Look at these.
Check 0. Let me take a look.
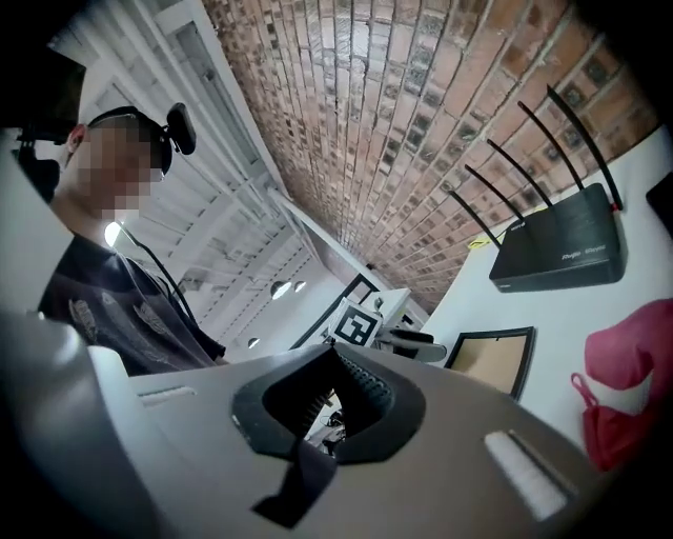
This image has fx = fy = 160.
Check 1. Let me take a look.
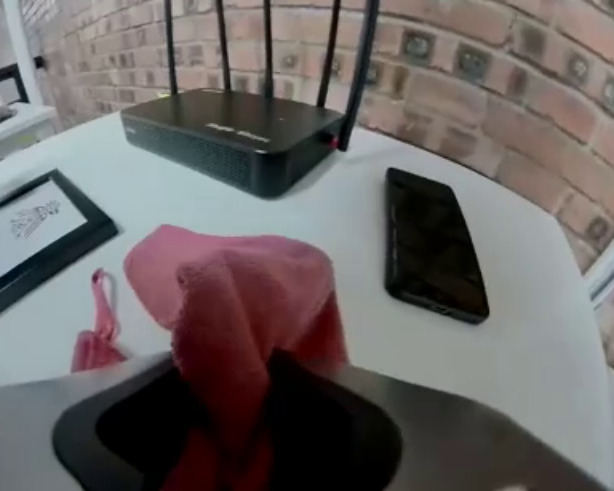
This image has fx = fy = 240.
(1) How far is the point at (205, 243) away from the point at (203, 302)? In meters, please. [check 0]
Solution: 1.48
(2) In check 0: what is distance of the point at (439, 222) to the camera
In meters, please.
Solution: 0.61
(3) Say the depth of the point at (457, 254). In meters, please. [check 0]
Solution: 0.65
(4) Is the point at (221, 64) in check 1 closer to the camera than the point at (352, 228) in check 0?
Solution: Yes
